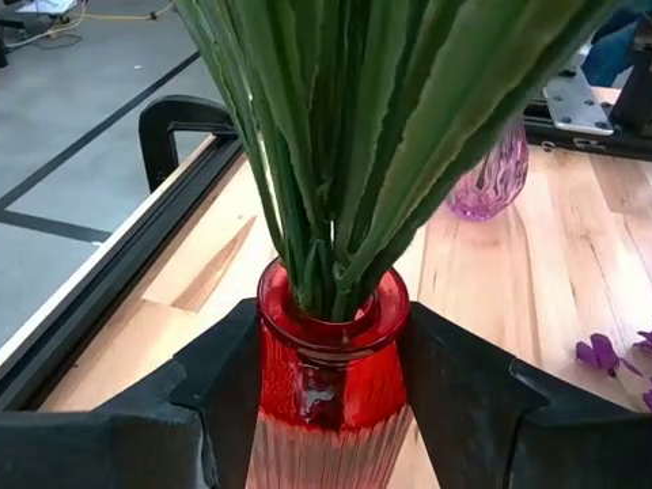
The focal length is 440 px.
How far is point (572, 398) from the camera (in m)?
0.061
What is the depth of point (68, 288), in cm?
24.9
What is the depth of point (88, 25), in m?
3.401
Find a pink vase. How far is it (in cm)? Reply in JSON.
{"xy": [486, 189], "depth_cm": 31.3}
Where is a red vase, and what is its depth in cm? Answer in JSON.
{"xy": [333, 421], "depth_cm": 9.4}
